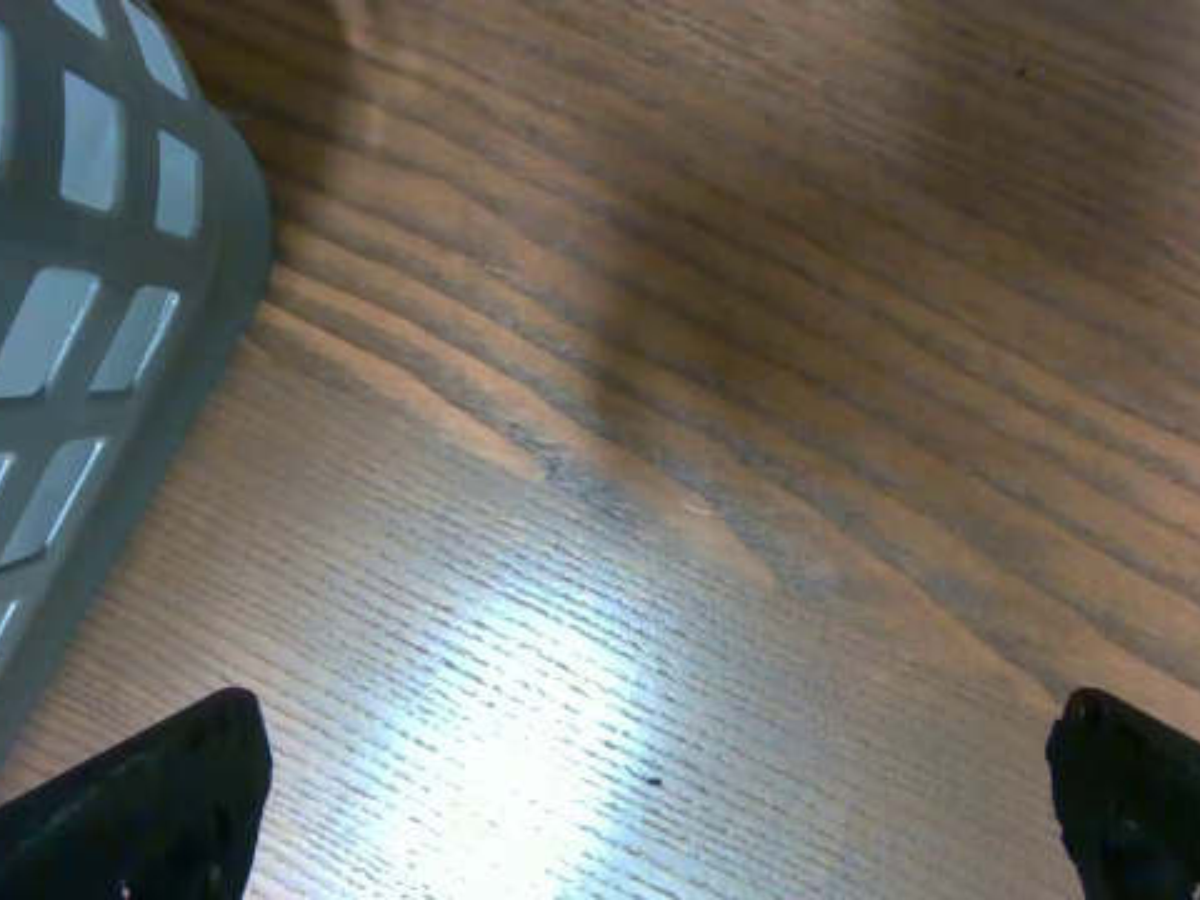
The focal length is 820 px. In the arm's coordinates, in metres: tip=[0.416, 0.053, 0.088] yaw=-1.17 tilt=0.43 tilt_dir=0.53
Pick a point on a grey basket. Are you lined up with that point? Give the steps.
Grey basket: at (58, 238)
Where the gripper would land: (674, 580)
Gap right in the picture ~ -0.090 m
Gap up in the picture ~ 0.064 m
Picture right, in the arm's axes = (cos(yaw), sin(yaw)) = (cos(-1.17), sin(-1.17)) = (0.390, -0.921)
Picture up, in the arm's axes = (-sin(yaw), cos(yaw)) = (0.921, 0.390)
Move = gap right * picture right + gap up * picture up = -0.090 * (0.390, -0.921) + 0.064 * (0.921, 0.390) = (0.024, 0.108) m
New position = tip + move = (0.416, 0.053) + (0.024, 0.108) = (0.440, 0.161) m
Length of the move = sqrt(0.024**2 + 0.108**2) = 0.111 m
Lined up (within 0.02 m)? 0.111 >= 0.02, so no
